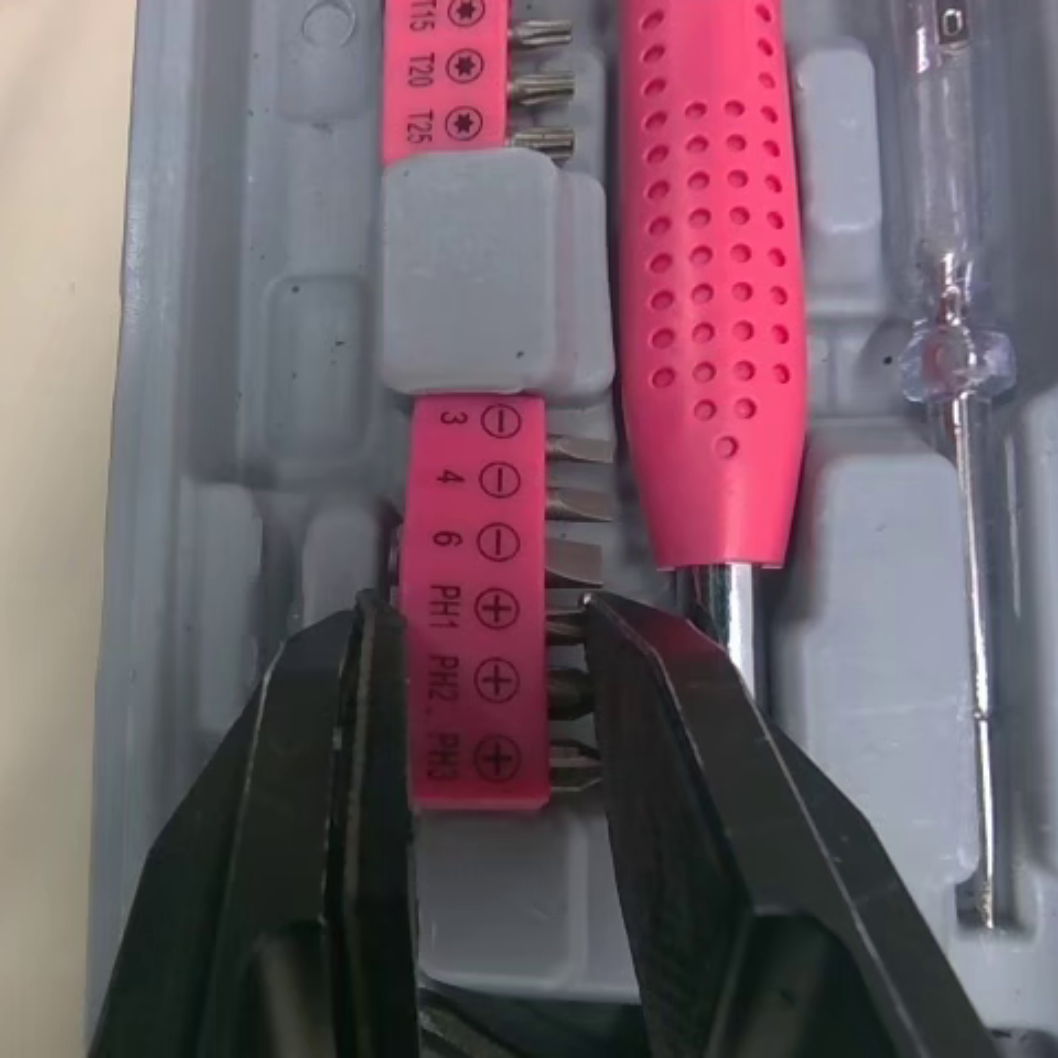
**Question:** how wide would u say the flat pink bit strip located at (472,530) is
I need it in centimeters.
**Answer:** Looks like 1.6 centimeters.

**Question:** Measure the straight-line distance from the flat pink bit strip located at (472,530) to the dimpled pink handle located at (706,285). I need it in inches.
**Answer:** 1.5 inches

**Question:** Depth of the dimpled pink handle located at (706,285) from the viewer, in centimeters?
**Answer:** 9.6 centimeters.

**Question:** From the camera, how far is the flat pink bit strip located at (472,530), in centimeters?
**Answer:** It's about 9.8 centimeters away.

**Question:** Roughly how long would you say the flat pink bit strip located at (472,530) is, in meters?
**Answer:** Best guess, 0.046 meters.

